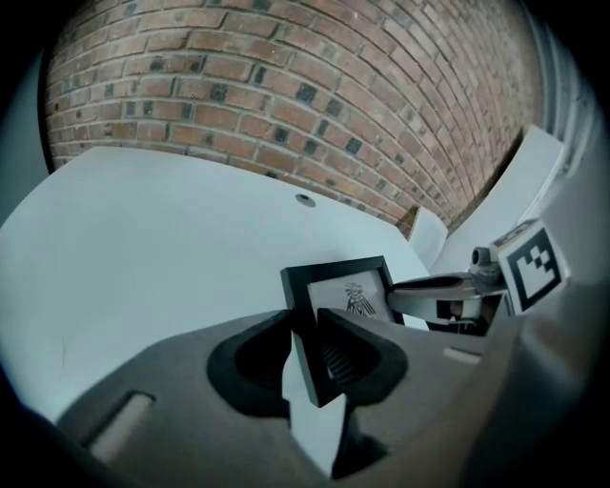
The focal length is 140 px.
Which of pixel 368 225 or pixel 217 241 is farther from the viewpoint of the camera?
pixel 368 225

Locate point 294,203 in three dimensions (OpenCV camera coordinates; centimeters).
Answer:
(-2.5, -9.0, 33.1)

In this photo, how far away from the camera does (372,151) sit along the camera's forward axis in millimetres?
370

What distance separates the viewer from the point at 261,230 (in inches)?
8.93

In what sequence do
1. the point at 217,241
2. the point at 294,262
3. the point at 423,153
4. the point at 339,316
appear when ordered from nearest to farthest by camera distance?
the point at 339,316
the point at 217,241
the point at 294,262
the point at 423,153

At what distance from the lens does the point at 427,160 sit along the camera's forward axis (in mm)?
399

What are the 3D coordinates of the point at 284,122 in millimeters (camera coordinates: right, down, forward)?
(-49, -290, 289)

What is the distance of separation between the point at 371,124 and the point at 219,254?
469 millimetres

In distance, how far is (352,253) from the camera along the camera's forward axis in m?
0.297

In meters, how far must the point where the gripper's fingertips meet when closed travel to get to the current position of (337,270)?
0.042

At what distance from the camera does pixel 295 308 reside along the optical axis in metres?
0.105

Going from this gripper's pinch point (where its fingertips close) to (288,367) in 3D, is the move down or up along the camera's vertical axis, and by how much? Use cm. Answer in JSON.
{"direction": "down", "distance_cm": 6.4}

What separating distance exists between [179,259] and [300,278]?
5.67 inches

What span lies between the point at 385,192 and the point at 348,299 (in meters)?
0.509

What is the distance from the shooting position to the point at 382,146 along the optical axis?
359mm

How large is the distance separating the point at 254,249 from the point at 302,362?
150 millimetres

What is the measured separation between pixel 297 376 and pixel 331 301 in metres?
0.080

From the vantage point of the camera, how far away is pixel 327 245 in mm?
277

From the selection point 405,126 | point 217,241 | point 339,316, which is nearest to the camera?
point 339,316

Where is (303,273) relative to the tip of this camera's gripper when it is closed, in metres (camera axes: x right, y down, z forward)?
(-0.009, -0.028, 0.006)

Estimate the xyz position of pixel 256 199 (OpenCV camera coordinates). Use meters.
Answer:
(-0.097, -0.086, 0.277)

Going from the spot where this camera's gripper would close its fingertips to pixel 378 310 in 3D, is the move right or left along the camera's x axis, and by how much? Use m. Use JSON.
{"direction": "right", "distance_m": 0.074}

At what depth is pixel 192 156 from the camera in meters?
0.293

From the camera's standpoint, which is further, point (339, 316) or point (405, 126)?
point (405, 126)

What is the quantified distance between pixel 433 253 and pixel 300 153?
2.990 ft

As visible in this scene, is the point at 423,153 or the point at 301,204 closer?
the point at 301,204

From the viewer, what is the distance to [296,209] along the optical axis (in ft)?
1.041
